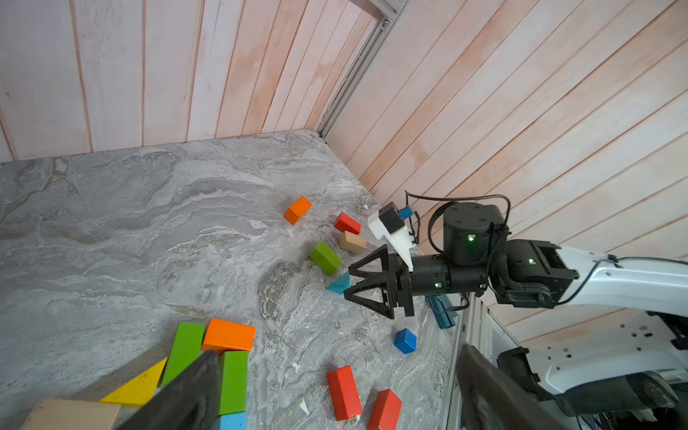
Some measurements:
How far off is pixel [417, 116] from whoever took this picture?
A) 69.6cm B) 115.2cm
Answer: A)
Is pixel [619, 105] set back farther from the camera than pixel [325, 414]?
A) Yes B) No
Answer: A)
need distance pixel [619, 105] to pixel [211, 379]
A) 20.8cm B) 80.8cm C) 41.0cm D) 159.5cm
Answer: B)
How much farther into the scene does pixel [397, 219] lie than pixel [211, 379]?
A) 24.1cm B) 14.6cm
Answer: A)
Find the depth of pixel [521, 101].
A) 31.7cm B) 57.5cm
Answer: B)
camera to pixel [266, 200] distance pls
A) 50.8cm B) 72.9cm
Answer: A)
